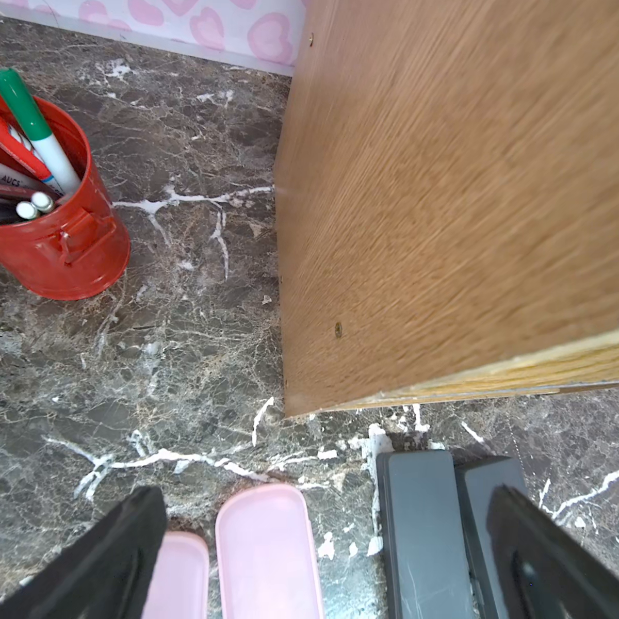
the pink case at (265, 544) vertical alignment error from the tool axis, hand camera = Down 186mm.
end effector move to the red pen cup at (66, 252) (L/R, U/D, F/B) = Left 173mm, then up 14mm, then forward 161mm.
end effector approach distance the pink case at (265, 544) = 99mm.
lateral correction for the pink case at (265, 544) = Left.
